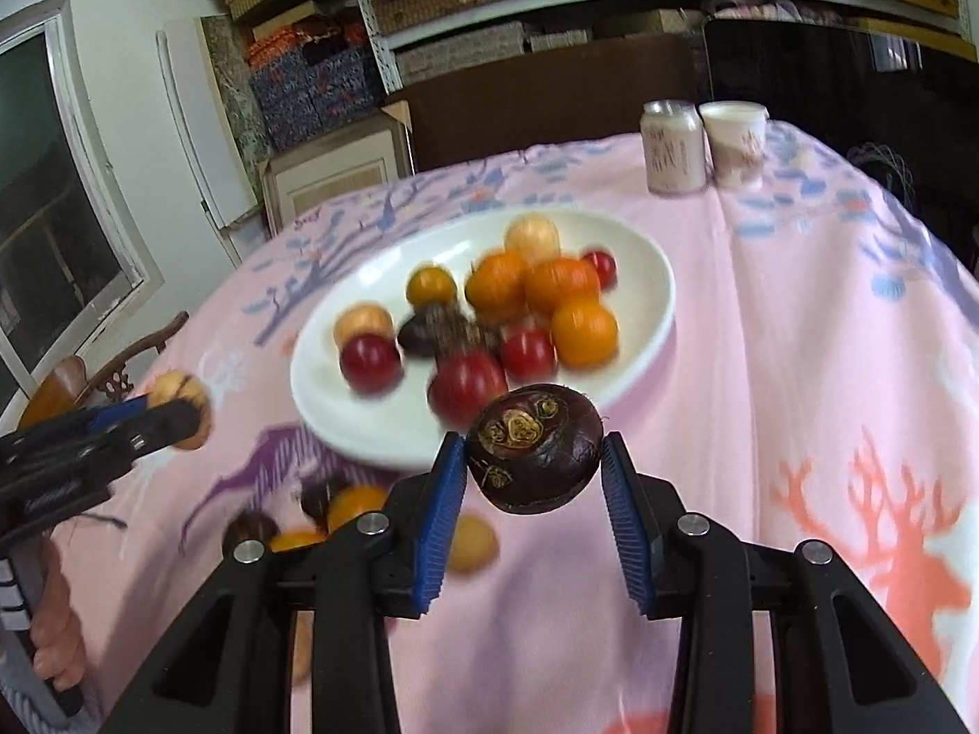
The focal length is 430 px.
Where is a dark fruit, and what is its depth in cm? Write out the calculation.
Pixel: (534, 449)
Endpoints: (473, 479), (599, 419)
Span in the image = sqrt((599 - 473)^2 + (479 - 419)^2) = 140 px
Real span: about 3.9 cm
Depth = focal length * real span / span in the image = 430 * 3.9 / 140 = 12.0 cm
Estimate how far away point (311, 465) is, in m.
0.230
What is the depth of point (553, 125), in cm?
107.4
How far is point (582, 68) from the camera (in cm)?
97.1
